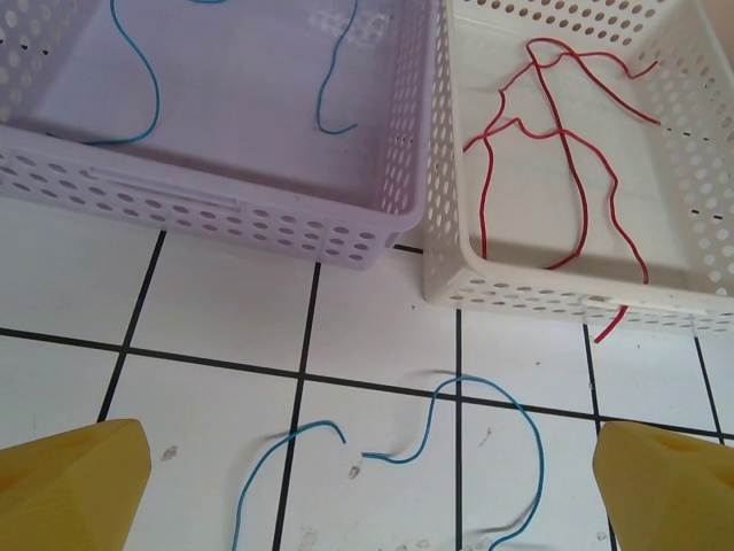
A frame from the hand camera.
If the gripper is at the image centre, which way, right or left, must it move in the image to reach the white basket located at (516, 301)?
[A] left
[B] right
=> B
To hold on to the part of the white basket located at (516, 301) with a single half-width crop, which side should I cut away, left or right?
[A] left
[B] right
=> A
